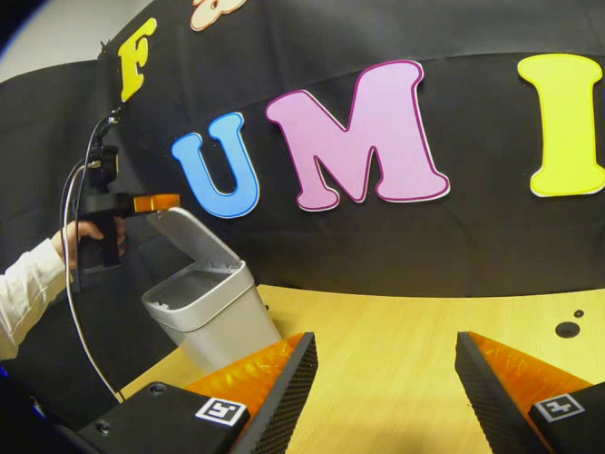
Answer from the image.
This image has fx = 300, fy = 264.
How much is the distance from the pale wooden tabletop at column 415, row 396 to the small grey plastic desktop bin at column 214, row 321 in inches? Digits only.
15.4
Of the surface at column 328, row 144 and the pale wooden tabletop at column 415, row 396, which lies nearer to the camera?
pale wooden tabletop at column 415, row 396
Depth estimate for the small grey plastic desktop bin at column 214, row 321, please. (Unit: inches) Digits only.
20.5
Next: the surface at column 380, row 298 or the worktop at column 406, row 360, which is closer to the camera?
worktop at column 406, row 360
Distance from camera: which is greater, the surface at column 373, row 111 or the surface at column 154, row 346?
surface at column 154, row 346
